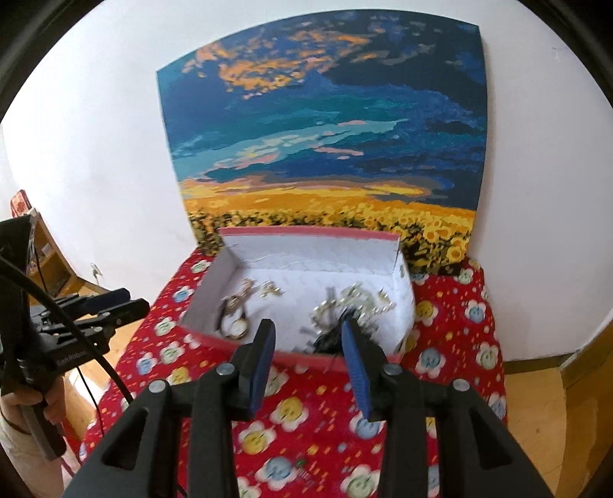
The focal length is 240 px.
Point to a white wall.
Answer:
[95,161]

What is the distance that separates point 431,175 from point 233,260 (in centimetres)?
34.1

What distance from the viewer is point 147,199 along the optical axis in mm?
479

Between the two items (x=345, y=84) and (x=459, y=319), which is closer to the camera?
(x=345, y=84)

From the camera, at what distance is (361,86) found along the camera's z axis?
0.705 ft

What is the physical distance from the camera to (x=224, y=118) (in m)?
0.279

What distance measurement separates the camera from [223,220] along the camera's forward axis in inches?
15.37

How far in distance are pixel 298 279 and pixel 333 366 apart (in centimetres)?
16.5

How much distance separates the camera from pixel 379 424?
199 mm

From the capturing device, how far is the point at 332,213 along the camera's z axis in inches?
13.08

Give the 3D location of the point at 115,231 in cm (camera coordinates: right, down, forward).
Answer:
(-67.2, -12.0, 61.3)

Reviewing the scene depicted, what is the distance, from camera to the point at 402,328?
0.266m

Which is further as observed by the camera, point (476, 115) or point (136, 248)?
point (136, 248)

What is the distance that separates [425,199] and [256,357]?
0.291 meters

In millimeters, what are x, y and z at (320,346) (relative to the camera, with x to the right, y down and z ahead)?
(14, 90, 250)

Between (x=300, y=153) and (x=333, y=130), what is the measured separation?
5.5cm

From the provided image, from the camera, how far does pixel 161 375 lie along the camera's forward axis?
10.40 inches

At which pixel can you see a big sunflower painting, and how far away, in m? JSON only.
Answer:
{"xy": [326, 145], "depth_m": 0.275}

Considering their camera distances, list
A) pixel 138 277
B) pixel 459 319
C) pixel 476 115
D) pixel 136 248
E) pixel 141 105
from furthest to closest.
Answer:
pixel 138 277, pixel 136 248, pixel 141 105, pixel 459 319, pixel 476 115
